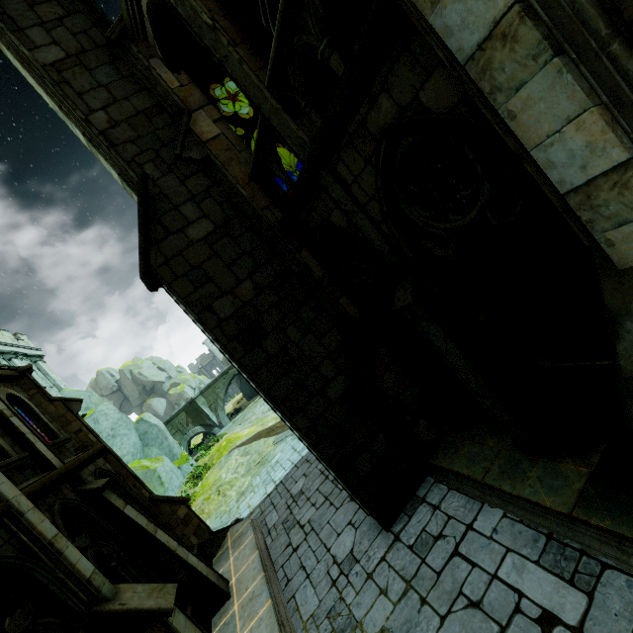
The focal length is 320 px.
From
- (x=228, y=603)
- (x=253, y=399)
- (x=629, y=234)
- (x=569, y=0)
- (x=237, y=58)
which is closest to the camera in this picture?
(x=569, y=0)

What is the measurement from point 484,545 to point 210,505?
15108 mm

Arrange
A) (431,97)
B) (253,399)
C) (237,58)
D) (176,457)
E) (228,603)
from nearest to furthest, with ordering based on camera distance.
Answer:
(431,97) < (237,58) < (228,603) < (176,457) < (253,399)

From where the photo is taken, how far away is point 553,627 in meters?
3.92

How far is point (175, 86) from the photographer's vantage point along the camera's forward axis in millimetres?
7168

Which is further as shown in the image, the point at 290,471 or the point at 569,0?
the point at 290,471

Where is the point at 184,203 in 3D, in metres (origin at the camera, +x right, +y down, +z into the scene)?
(-2.88, -2.47, 6.91)

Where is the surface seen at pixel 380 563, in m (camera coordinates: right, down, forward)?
(1.30, 5.03, 6.45)

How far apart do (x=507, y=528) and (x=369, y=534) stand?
321 cm

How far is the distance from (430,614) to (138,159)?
9990 millimetres

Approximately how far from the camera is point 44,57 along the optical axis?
657cm

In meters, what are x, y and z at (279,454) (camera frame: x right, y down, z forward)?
(-1.86, 6.93, 15.89)

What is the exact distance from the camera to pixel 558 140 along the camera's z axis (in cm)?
241

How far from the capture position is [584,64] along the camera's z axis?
2.14 metres

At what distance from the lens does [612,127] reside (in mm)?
2176

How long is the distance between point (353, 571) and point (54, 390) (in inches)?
971

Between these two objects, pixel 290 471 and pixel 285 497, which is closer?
pixel 285 497

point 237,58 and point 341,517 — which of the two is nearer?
point 237,58

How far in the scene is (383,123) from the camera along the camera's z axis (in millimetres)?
3879

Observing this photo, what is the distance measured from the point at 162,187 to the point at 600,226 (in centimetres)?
734

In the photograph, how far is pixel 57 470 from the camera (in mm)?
7559

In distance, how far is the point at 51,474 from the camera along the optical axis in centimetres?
727

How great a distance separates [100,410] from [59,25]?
2114 centimetres
